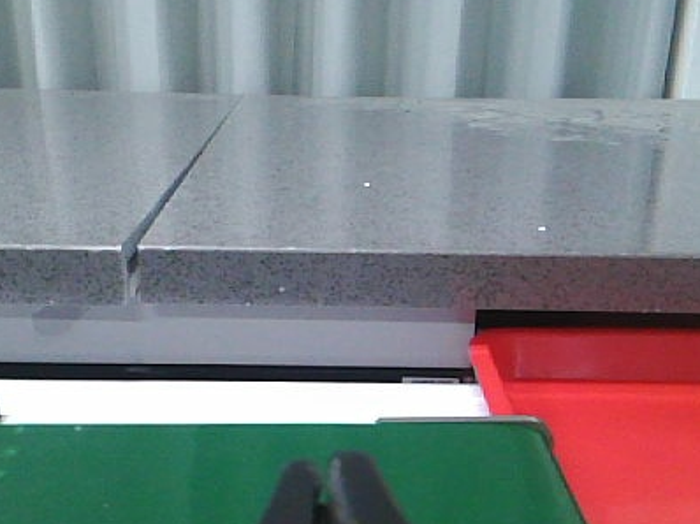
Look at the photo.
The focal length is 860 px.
Input: What's the camera depth reading for the point at (391,234), in cm? Format: JSON
Output: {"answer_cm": 56.8}
Input: Is the point at (129,4) more remote from the camera than the point at (69,294)? Format: JSON
Output: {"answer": true}
Input: What's the distance between the point at (159,99) and the point at (69,294), in cm? Format: JSON
Output: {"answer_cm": 58.4}
Input: Which is the closer of the two, the point at (159,99) or the point at (132,415)? Format: JSON
Output: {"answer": "point at (132,415)"}
Input: how far away is the point at (25,278) from the camera in this shot
Answer in cm. Format: JSON
Output: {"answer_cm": 53.1}
Input: Is the gap between the camera and the point at (604,227) smaller than 30 cm? Format: JSON
Output: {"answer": false}
